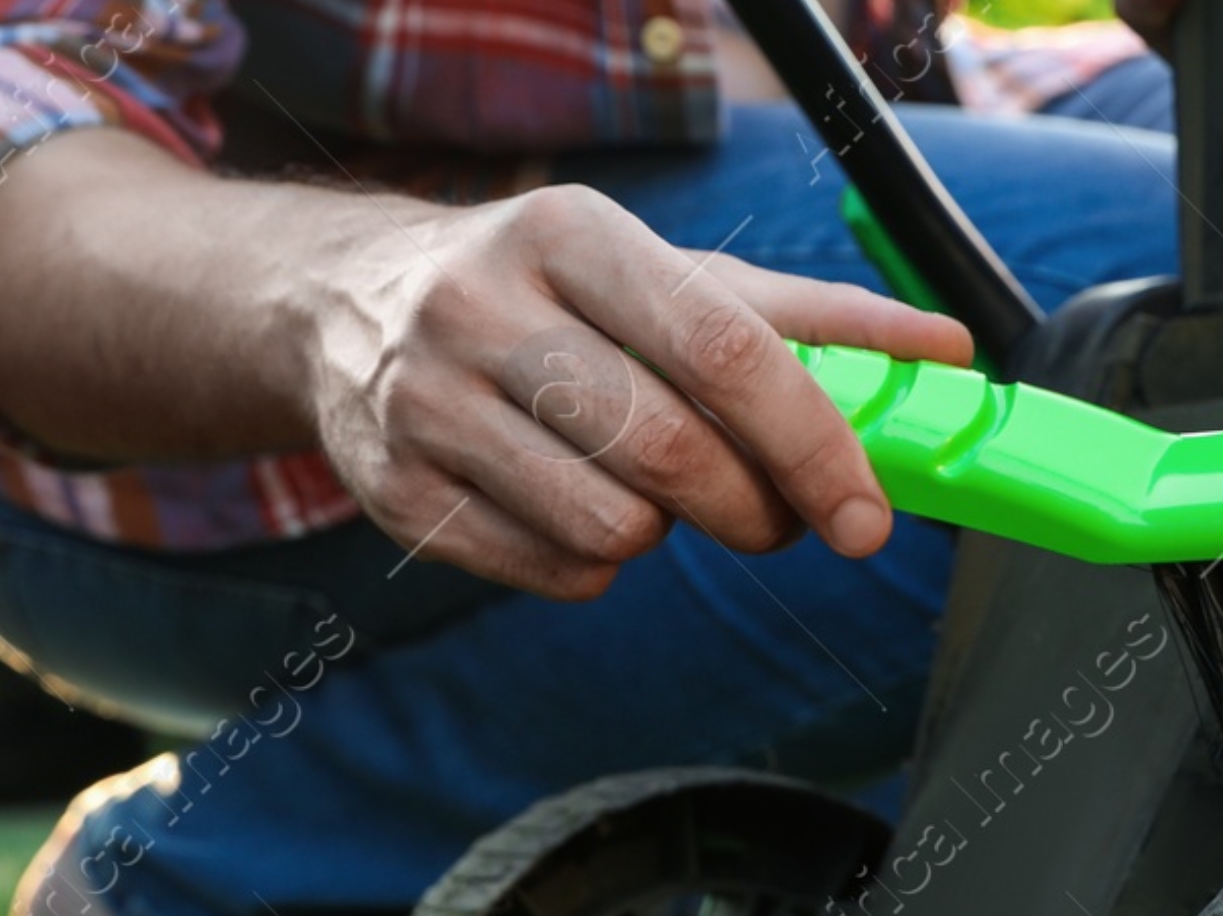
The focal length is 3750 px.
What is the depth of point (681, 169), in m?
1.212
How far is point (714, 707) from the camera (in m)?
1.232
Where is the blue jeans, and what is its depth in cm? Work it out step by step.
Location: (494, 671)
Edge pixels: (84, 845), (1177, 204)
Apparent size = sqrt((1177 - 84)**2 + (845 - 204)**2) = 1267 px
True size ~ 42.2 cm
Depth = focal length * true size / apparent size = 3750 * 42.2 / 1267 = 124.9 cm
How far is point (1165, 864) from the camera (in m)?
0.839
